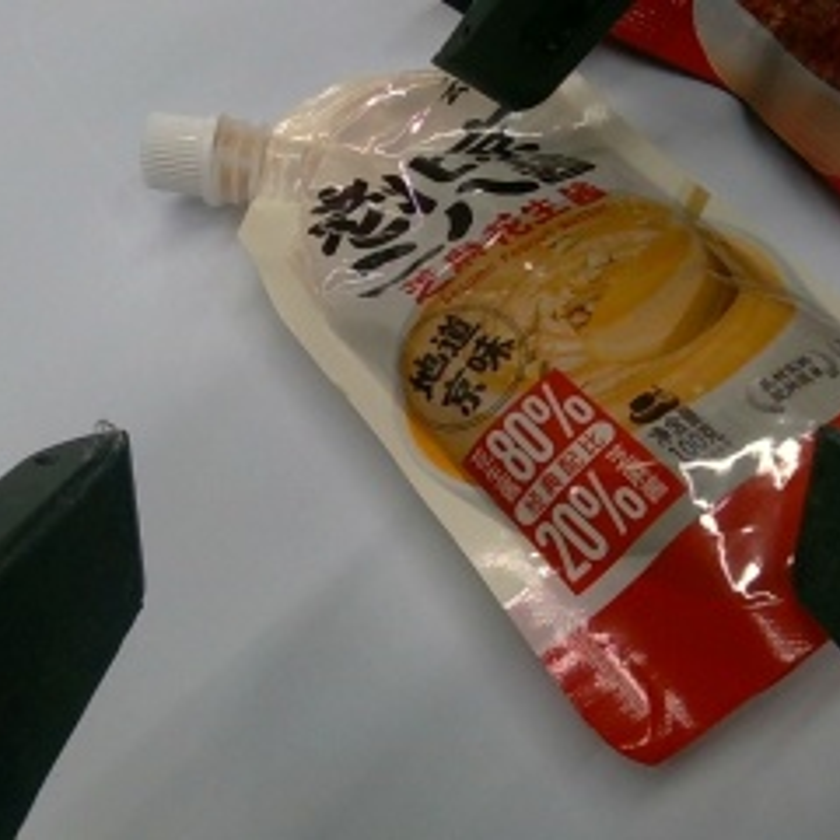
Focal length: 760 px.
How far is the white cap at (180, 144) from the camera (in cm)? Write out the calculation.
Actual span ~ 1.6 cm
Opposite edges: (180, 117), (180, 190)
Apparent span = 190 - 117 = 73 px
Distance = focal length * actual span / apparent span = 760 * 1.6 / 73 = 16.7 cm
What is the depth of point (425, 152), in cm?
17.8
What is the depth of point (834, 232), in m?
0.156
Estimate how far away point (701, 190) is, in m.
0.163
